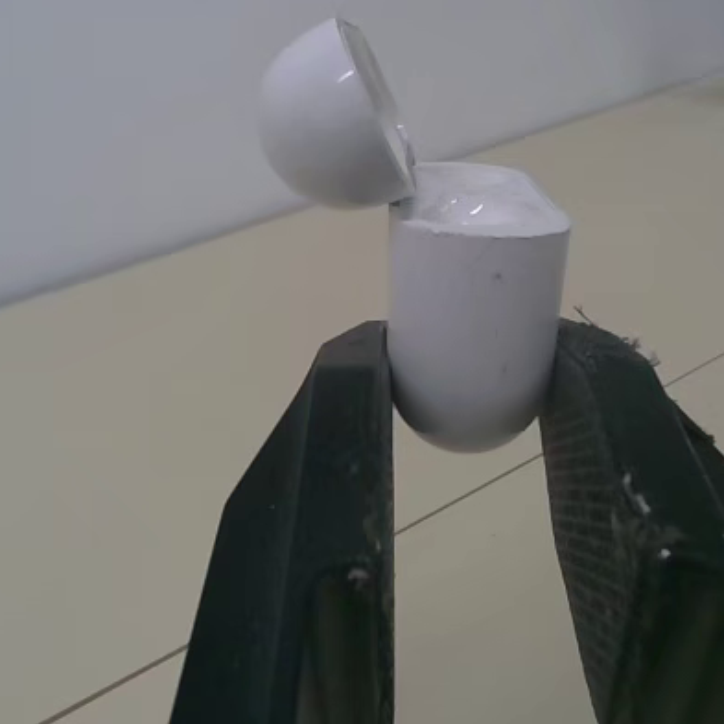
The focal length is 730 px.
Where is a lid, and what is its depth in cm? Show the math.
Position in the image: (336, 144)
Opposite edges: (298, 38), (356, 205)
Apparent size = √((356 − 298)² + (205 − 38)²) = 177 px
Actual size ≈ 1.8 cm
Distance = focal length × actual size / apparent size = 730 × 1.8 / 177 = 7.4 cm
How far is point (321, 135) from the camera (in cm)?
7.4
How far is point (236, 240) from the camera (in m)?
0.610
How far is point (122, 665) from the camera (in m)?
0.237
